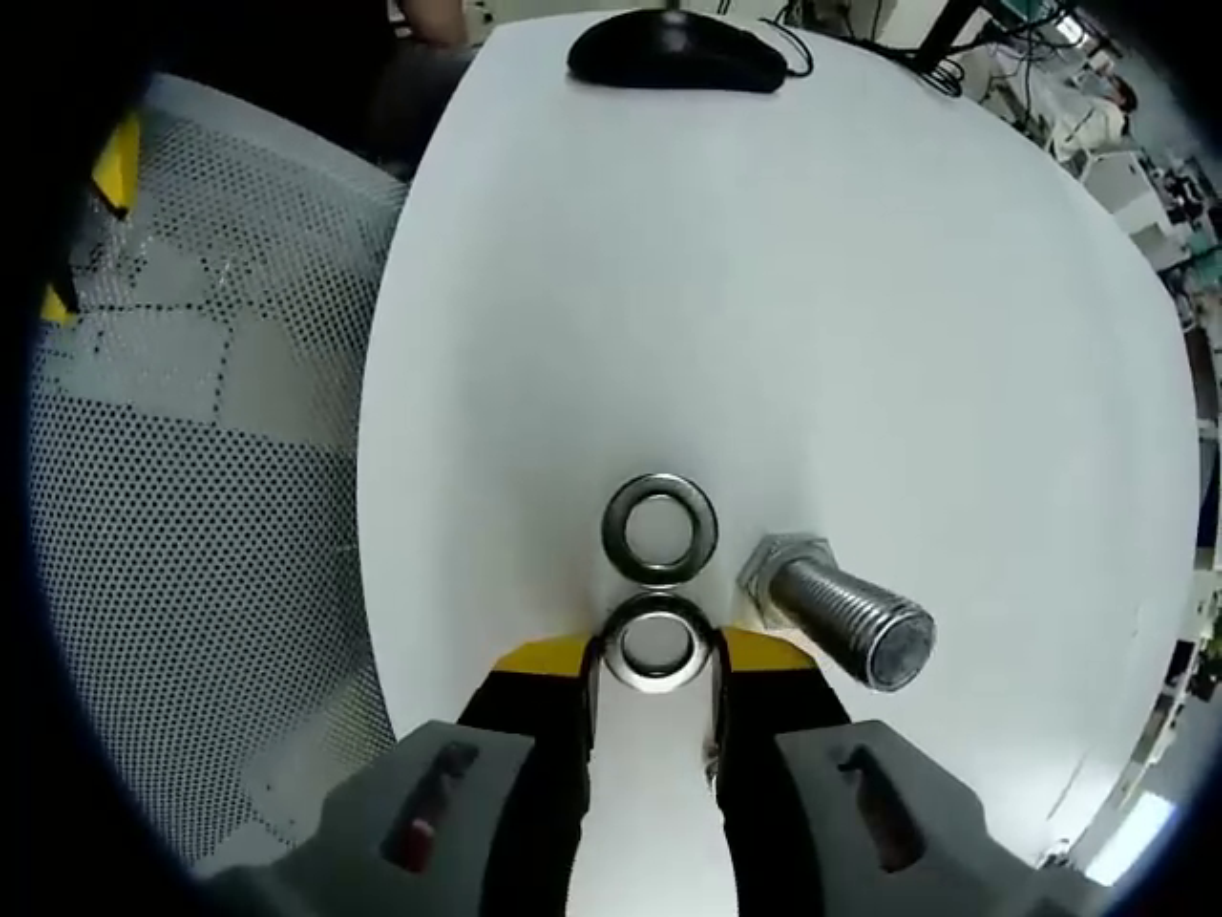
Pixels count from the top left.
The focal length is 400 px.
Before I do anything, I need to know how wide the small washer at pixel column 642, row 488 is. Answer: 0.036 m
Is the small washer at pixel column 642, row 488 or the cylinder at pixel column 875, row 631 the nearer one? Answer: the cylinder
